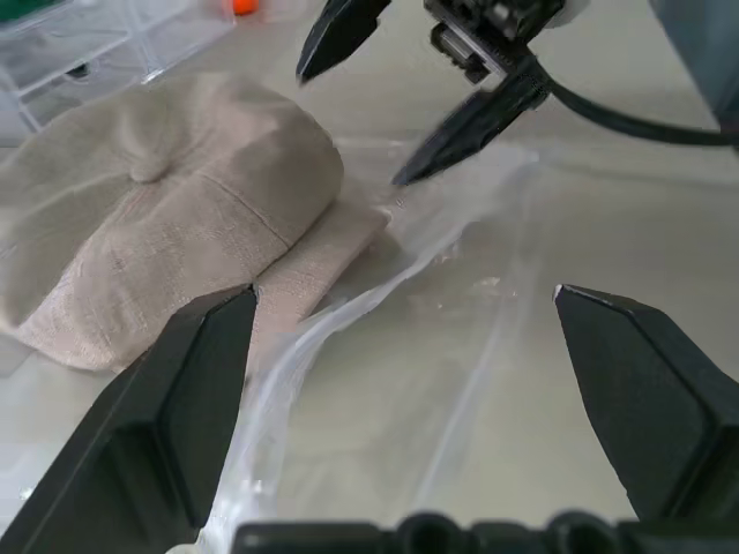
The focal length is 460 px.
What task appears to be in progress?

The robot appears to be handling a cap and a clear plastic bag, possibly to pack the cap into the bag or remove it.

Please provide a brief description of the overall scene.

A beige fabric cap with a button on its crown rests on a pale surface beside a clear plastic bag. Dark gripper fingers are visible at the lower edges, and another dark gripper with a cable reaches in from the top. A clear compartmented container is partly visible at the upper left.

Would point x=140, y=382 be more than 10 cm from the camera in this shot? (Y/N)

N

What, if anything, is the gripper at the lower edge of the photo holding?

The gripper does not appear to be holding anything, as its fingers are open.

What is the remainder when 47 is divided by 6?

The remainder is 5.

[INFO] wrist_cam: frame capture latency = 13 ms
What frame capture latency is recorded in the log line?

The recorded frame capture latency is 13 ms.

